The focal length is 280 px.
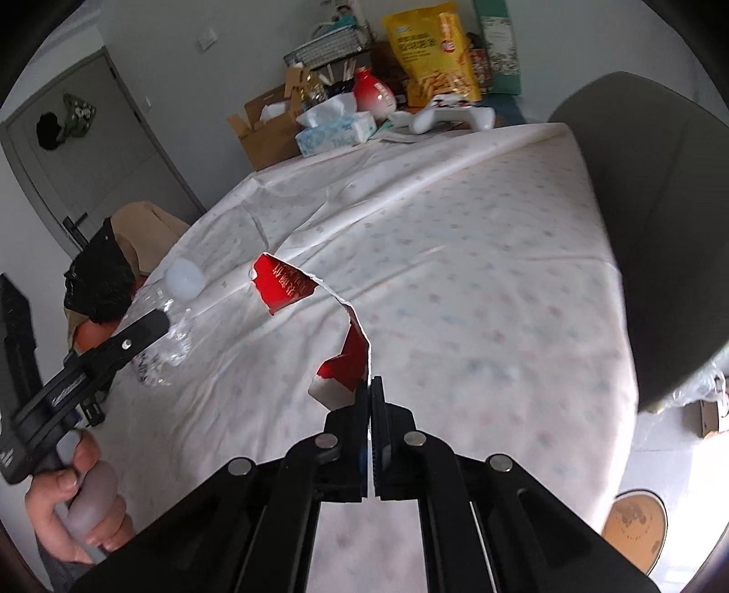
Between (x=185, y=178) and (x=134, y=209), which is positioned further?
(x=185, y=178)

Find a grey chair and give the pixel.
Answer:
[660, 228]

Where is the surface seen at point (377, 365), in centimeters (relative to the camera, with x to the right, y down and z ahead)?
(0.9, 3.5, 18.3)

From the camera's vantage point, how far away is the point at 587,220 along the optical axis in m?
0.197

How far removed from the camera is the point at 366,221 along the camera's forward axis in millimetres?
287

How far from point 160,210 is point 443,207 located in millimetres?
711

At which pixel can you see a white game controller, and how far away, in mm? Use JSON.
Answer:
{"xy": [455, 118], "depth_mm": 365}

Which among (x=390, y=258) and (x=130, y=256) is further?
(x=130, y=256)

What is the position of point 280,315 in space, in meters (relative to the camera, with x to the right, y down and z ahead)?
(-0.074, 0.003, 0.240)

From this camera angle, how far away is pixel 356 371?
0.122m

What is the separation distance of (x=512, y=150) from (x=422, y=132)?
180 millimetres

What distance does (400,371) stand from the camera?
0.575 ft

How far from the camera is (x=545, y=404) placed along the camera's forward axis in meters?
0.130

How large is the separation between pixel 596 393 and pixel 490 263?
0.127 metres

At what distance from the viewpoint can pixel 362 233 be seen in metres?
0.278

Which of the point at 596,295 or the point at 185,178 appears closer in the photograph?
the point at 596,295

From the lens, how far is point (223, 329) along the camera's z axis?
0.853 feet

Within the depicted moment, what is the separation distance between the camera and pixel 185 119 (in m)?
0.999

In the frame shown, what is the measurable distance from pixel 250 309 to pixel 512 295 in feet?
0.767
